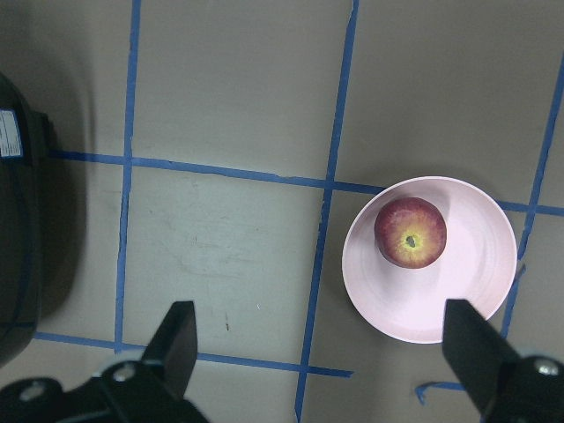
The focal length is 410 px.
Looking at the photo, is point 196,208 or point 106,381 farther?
point 196,208

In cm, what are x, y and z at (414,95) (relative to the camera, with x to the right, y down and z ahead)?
(14.2, -12.9, 46.6)

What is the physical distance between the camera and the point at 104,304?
52.0 cm

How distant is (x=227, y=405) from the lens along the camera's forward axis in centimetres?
53.8

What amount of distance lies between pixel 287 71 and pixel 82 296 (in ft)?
1.23

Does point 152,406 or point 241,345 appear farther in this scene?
point 241,345

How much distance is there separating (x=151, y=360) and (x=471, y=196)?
43.0 cm

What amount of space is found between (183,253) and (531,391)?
1.489 ft

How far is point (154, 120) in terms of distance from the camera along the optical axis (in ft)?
1.57

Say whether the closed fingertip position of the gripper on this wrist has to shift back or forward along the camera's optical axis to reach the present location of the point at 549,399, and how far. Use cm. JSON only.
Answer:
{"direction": "back", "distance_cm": 7.2}

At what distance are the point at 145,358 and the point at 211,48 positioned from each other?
0.42m

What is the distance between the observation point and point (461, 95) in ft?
1.52

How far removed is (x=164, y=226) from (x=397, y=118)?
0.30 m

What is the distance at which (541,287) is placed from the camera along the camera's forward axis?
500 mm

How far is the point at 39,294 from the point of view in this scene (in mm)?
461

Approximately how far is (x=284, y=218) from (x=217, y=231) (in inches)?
3.26

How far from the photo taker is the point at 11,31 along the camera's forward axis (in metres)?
0.47

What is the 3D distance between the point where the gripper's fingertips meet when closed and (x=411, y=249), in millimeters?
288

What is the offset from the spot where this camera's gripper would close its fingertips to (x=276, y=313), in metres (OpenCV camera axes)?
(-0.028, 0.091, 0.356)

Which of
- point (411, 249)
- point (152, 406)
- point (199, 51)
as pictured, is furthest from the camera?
point (199, 51)

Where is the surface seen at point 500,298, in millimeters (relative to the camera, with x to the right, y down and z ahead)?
(244, 102, 474)

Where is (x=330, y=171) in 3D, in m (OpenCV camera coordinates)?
(0.048, -0.045, 0.484)

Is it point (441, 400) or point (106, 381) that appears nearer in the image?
point (106, 381)

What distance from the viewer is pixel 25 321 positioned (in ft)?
1.47

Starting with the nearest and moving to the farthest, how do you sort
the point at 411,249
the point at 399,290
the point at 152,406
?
the point at 152,406, the point at 411,249, the point at 399,290

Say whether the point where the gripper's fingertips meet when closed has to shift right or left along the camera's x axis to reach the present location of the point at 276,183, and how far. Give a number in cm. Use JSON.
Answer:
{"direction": "left", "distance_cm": 2.7}

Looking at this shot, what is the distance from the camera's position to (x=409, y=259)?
42.5 cm
